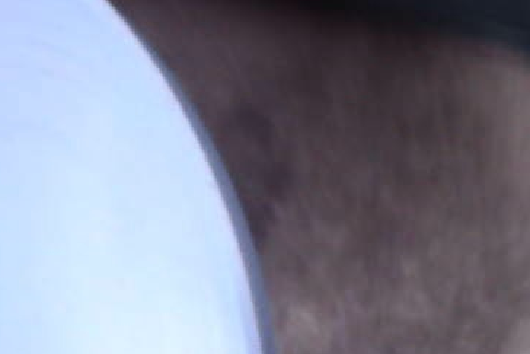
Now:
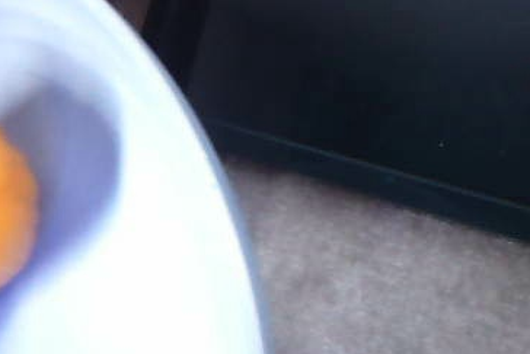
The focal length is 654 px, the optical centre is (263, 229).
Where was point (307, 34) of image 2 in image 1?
out of view
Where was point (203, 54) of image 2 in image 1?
out of view
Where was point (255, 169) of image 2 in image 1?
out of view
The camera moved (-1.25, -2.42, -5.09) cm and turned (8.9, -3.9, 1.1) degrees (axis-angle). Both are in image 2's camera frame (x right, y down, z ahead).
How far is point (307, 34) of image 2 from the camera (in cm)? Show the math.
In image 1: out of view, so can't triangulate
Estimated depth ~ 25.6 cm
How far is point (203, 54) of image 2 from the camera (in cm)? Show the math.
In image 1: out of view, so can't triangulate
Estimated depth ~ 28.2 cm
